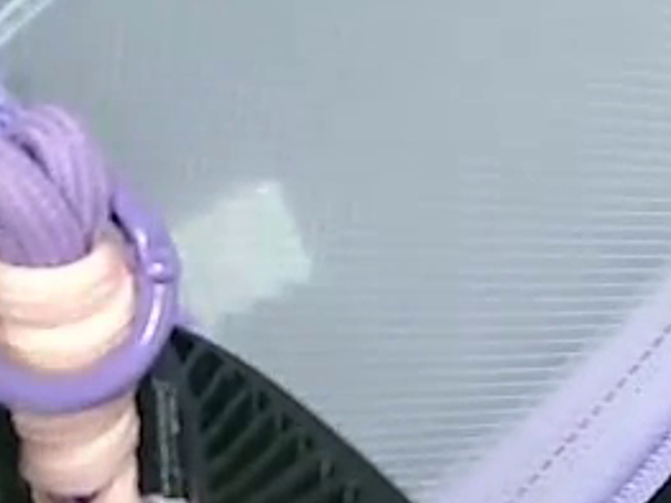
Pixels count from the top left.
[INFO] the spot at <626, 108> depth value (cm): 18.6
[INFO] distance the spot at <16, 197> to the spot at <207, 180> (cm): 7.8
[INFO] lens-to-spot at <605, 233> distance (cm): 18.7
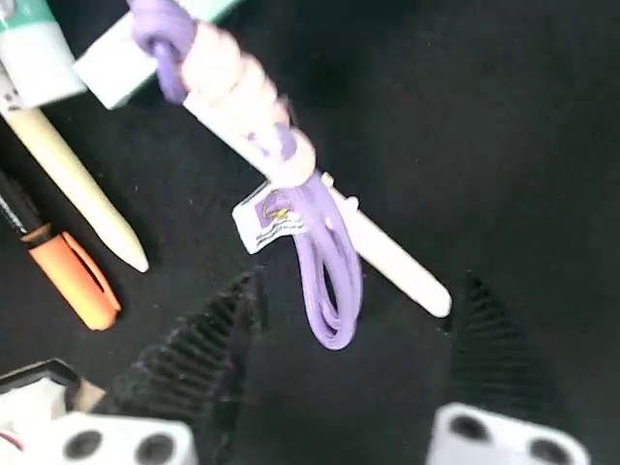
[INFO] the spot at <203, 370> depth value (cm): 8.9
[INFO] distance the spot at <253, 432> to the spot at <323, 94> (cm): 16.0
[INFO] lens-to-spot at <23, 316> distance (cm): 18.1
